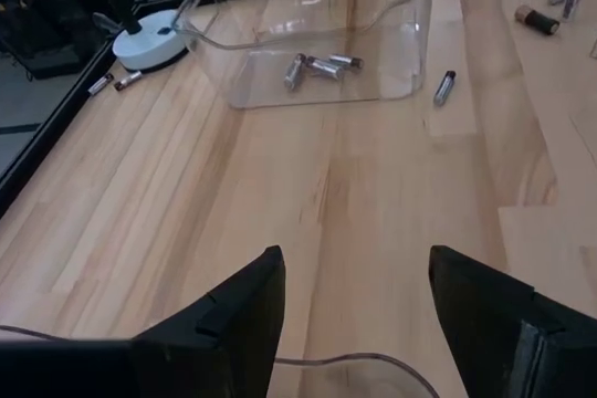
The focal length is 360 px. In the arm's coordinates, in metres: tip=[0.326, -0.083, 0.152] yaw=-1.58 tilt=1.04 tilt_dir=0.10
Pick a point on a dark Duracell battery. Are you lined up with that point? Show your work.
Dark Duracell battery: at (527, 16)
Going straight down, the gripper lands at: (379, 381)
Gap right in the image ~ 0.199 m
Gap up in the image ~ 0.349 m
Image right, in the arm's axes = (cos(yaw), sin(yaw)) = (cos(-1.58), sin(-1.58)) = (-0.009, -1.000)
Image up, in the arm's axes = (-sin(yaw), cos(yaw)) = (1.000, -0.009)
Move = gap right * image right + gap up * image up = 0.199 * (-0.009, -1.000) + 0.349 * (1.000, -0.009) = (0.347, -0.202) m
Target = tip + move = (0.326, -0.083) + (0.347, -0.202) = (0.673, -0.285) m
Length of the move = sqrt(0.347**2 + (-0.202)**2) = 0.402 m
Lined up (within 0.02 m)? 0.402 >= 0.02, so no
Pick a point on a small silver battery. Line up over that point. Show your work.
Small silver battery: at (321, 66)
Going straight down, the gripper lands at: (379, 381)
Gap right in the image ~ -0.026 m
Gap up in the image ~ 0.269 m
Image right, in the arm's axes = (cos(yaw), sin(yaw)) = (cos(-1.58), sin(-1.58)) = (-0.009, -1.000)
Image up, in the arm's axes = (-sin(yaw), cos(yaw)) = (1.000, -0.009)
Move = gap right * image right + gap up * image up = -0.026 * (-0.009, -1.000) + 0.269 * (1.000, -0.009) = (0.269, 0.024) m
Target = tip + move = (0.326, -0.083) + (0.269, 0.024) = (0.595, -0.059) m
Length of the move = sqrt(0.269**2 + 0.024**2) = 0.270 m
Lined up to begin with (within 0.02 m)? 0.270 >= 0.02, so no
